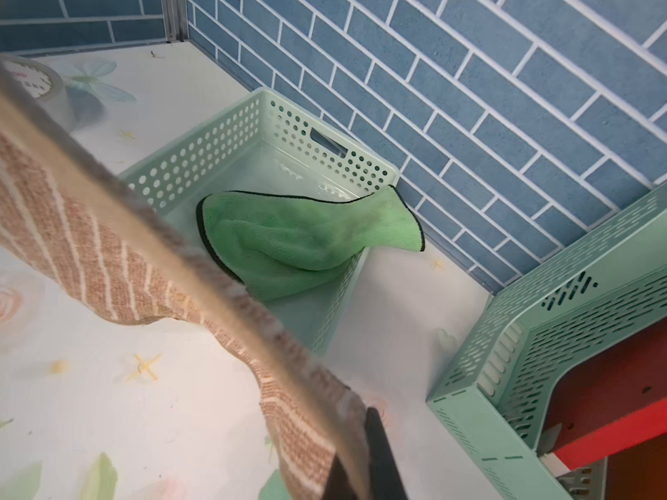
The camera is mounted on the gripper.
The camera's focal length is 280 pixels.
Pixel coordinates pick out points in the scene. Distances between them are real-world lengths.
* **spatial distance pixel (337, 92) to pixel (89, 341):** 47.3cm
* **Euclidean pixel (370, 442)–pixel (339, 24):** 52.6cm
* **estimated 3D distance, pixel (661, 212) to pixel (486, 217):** 20.8cm
